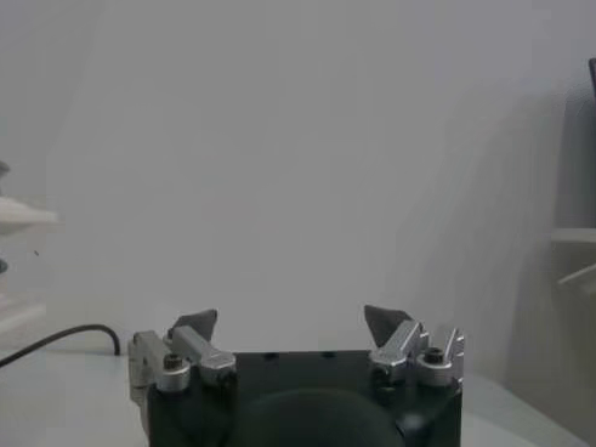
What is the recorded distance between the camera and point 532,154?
1.930 ft

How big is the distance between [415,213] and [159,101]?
0.372 meters

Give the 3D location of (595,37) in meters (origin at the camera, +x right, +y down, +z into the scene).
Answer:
(0.441, -0.277, 0.612)

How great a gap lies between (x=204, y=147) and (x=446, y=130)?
1.095ft

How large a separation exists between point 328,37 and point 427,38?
0.143 metres

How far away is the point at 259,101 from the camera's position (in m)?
0.529

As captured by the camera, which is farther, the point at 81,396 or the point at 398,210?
the point at 398,210

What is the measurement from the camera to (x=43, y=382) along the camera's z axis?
42.2 cm

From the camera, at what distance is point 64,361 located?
1.581 ft

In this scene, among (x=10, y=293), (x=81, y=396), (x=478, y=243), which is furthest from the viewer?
(x=478, y=243)

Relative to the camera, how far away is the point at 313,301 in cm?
53.1

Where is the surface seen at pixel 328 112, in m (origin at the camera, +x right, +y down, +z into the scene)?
(0.040, -0.149, 0.543)

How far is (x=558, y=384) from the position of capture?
587mm

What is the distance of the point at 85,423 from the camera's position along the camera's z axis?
35.2cm

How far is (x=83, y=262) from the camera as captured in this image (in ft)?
1.610

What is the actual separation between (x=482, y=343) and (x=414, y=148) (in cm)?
28.9
